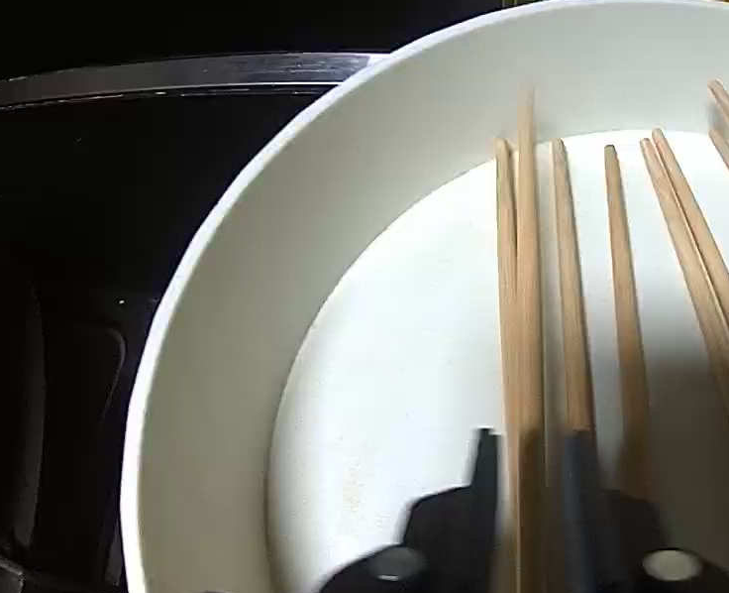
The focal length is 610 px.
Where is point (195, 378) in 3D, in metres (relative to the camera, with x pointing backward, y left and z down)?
(-0.149, 0.043, 0.020)

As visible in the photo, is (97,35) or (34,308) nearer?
(34,308)

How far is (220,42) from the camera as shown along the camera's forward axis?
302 millimetres

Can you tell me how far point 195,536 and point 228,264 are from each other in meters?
0.068

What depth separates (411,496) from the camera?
0.536 feet

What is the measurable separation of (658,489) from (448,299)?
86 millimetres

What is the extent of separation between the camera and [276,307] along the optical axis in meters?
0.178

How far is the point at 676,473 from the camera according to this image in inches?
5.84

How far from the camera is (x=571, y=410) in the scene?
0.163 m

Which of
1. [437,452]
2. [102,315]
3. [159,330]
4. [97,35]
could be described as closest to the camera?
[159,330]

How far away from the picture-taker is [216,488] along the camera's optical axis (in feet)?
0.498

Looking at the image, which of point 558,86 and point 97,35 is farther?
point 97,35

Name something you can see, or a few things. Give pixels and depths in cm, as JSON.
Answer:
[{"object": "wide white plate", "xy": [217, 325], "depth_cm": 15.7}]

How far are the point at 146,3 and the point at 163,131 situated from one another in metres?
0.073

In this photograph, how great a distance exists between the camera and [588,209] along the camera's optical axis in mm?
196

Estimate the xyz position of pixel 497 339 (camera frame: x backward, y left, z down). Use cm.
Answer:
(-18.1, -4.0, 1.3)

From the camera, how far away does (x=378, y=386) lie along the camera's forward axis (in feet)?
0.596

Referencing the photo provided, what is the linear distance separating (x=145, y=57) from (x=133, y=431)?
27.1cm
